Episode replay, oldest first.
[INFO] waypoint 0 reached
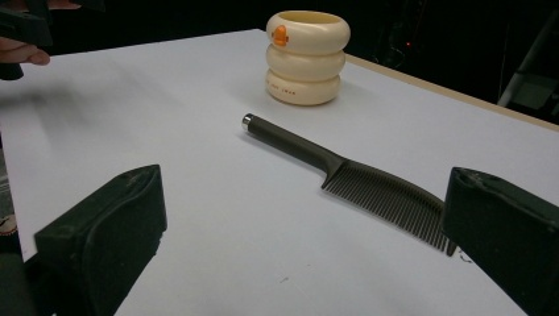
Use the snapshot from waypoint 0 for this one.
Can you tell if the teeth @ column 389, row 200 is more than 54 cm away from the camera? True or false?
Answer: false
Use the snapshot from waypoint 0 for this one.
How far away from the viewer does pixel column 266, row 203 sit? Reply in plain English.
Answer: 23.1 cm or so.
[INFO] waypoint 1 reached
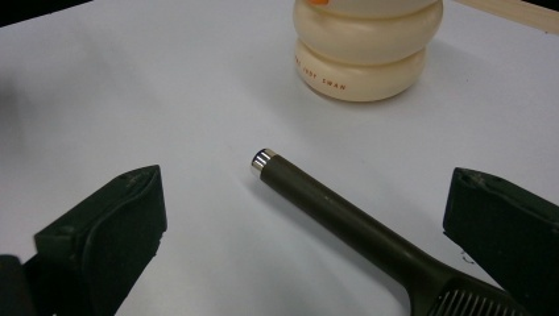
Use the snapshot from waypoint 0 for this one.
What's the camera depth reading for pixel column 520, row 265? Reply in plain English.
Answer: Looks like 6.7 cm.
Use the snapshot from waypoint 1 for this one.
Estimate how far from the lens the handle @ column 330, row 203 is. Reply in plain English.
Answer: Estimated at 14.9 cm.
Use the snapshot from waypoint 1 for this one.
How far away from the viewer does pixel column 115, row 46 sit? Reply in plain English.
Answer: About 30.4 cm from the camera.
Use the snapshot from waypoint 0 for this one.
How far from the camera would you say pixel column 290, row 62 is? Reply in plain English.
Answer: Roughly 33.5 cm from the viewpoint.
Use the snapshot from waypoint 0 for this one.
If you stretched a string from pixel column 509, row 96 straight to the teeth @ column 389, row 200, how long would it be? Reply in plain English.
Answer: Close to 151.6 cm.
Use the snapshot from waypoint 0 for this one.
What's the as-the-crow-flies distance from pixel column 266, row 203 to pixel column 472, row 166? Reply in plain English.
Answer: Straight line: 21.1 cm.
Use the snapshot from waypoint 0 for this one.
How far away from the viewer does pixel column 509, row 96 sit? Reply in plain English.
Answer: About 133.3 cm from the camera.
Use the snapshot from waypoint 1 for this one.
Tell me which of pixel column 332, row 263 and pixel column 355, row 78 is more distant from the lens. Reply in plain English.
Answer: That would be pixel column 355, row 78.
